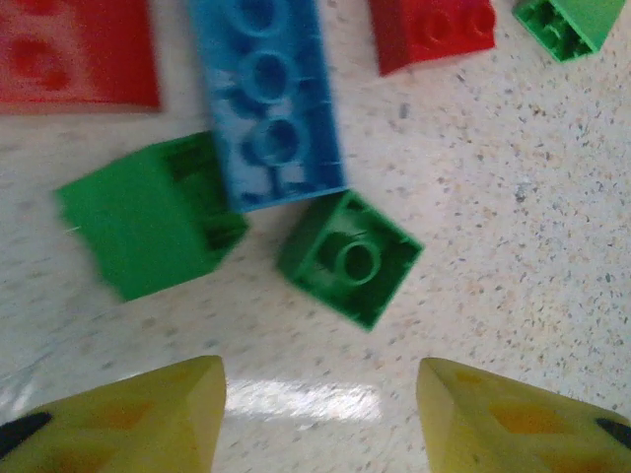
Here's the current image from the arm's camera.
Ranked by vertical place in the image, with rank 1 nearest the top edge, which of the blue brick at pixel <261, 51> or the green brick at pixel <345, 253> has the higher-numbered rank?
the green brick
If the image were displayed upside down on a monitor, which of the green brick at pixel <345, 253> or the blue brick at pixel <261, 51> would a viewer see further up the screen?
the green brick
